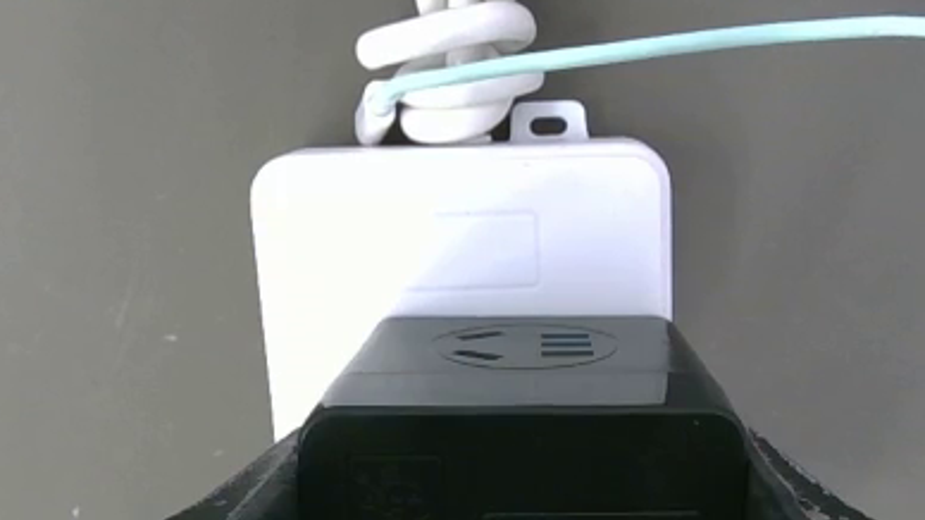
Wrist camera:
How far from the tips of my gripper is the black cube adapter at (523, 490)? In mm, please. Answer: 28 mm
